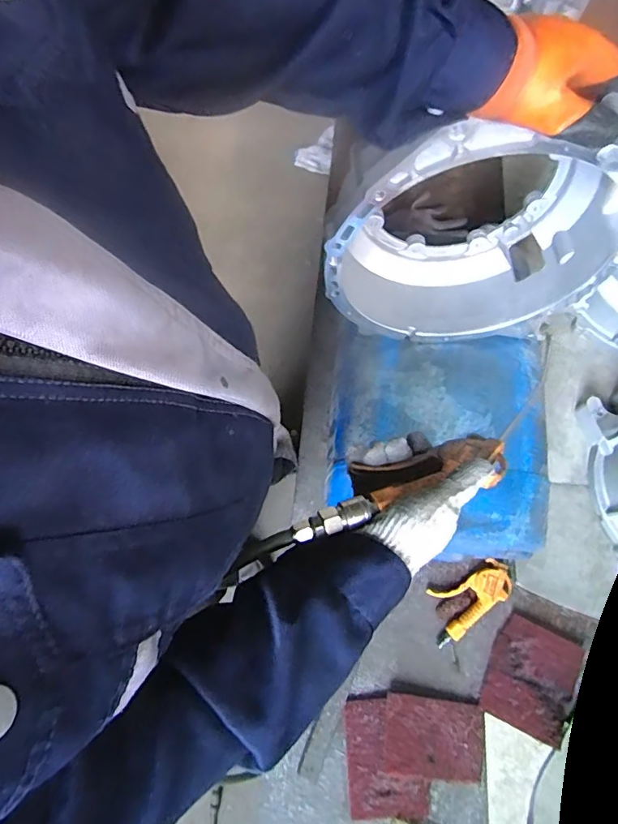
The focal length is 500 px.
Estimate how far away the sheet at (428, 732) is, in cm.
73.4
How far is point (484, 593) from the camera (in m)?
0.786
